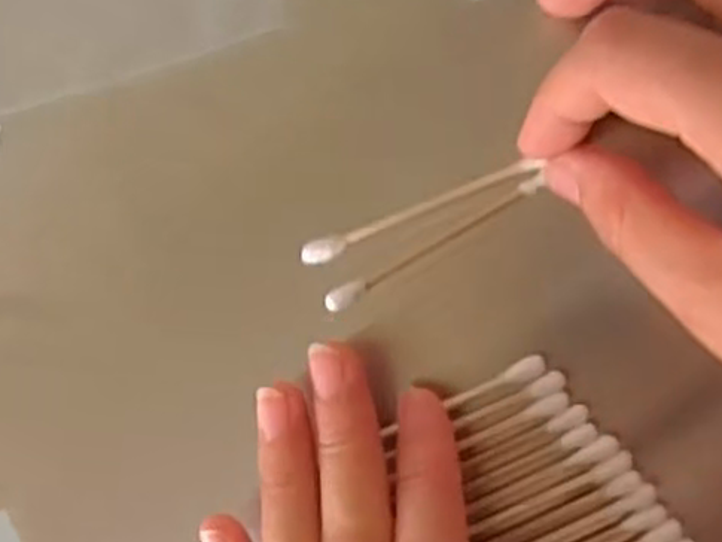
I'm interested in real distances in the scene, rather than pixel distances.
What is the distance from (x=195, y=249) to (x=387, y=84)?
0.225 feet

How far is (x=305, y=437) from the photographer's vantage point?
246 mm

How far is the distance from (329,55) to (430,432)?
0.333ft

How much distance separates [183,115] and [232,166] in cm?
1.8

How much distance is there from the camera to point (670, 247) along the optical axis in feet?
0.69

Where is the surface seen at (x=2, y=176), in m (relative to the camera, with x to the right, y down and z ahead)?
(-0.096, -0.026, 0.280)

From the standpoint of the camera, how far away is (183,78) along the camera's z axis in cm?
26.9

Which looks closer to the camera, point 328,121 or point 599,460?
point 599,460

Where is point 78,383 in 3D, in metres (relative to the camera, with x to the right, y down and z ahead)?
(-0.076, 0.030, 0.283)

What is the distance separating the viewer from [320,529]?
24.0 centimetres

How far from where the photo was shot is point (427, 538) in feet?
0.75

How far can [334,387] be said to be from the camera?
0.794ft

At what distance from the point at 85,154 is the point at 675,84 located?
0.16 meters

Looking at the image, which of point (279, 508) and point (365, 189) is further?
point (365, 189)

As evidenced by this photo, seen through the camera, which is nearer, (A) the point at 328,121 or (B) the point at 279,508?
(B) the point at 279,508

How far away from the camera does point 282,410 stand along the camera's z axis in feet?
0.81

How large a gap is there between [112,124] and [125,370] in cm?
6.6

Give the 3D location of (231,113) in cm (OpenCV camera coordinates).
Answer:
(-3.4, -4.2, 27.1)

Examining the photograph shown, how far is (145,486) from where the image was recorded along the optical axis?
0.928 ft

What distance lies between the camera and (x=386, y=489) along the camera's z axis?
23.9 cm
